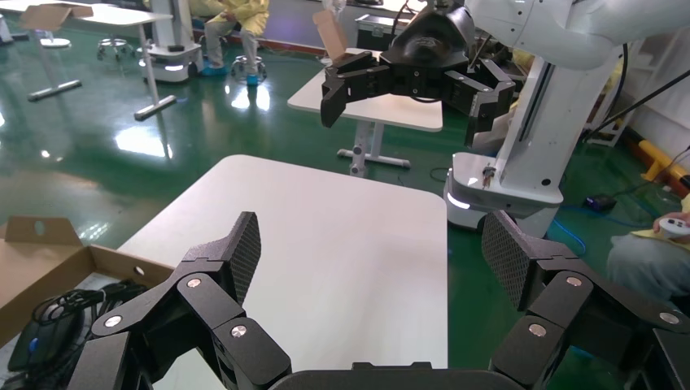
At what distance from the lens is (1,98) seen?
3.136 meters

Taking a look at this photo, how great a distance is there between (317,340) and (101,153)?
267.4cm

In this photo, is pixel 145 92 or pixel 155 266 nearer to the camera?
pixel 155 266

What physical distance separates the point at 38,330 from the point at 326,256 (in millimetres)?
426

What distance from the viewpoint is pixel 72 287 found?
0.560m

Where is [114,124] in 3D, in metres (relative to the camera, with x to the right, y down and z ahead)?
(-1.912, -0.618, 2.896)

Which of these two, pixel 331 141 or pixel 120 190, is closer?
pixel 120 190

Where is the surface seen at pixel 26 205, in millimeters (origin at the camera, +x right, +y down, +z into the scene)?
(-1800, 32, 1975)

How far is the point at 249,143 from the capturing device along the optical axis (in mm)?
2836

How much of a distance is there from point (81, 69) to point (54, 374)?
4.664 metres

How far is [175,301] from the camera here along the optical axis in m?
0.104

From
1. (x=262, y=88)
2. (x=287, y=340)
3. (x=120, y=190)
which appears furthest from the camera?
(x=262, y=88)

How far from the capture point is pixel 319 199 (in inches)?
32.69

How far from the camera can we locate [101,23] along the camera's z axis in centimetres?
258.3

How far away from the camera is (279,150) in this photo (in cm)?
278.0

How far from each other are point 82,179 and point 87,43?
3.744 metres

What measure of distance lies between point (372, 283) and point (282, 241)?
196 mm

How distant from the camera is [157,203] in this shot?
209.1 cm

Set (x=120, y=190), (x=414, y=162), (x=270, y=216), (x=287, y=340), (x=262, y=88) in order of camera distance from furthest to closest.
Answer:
1. (x=262, y=88)
2. (x=414, y=162)
3. (x=120, y=190)
4. (x=270, y=216)
5. (x=287, y=340)

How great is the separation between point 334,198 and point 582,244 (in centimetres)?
208.3

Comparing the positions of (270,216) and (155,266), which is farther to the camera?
(270,216)

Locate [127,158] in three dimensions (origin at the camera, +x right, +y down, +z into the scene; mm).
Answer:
(-1545, -293, 2482)

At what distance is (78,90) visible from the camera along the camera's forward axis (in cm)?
346.7
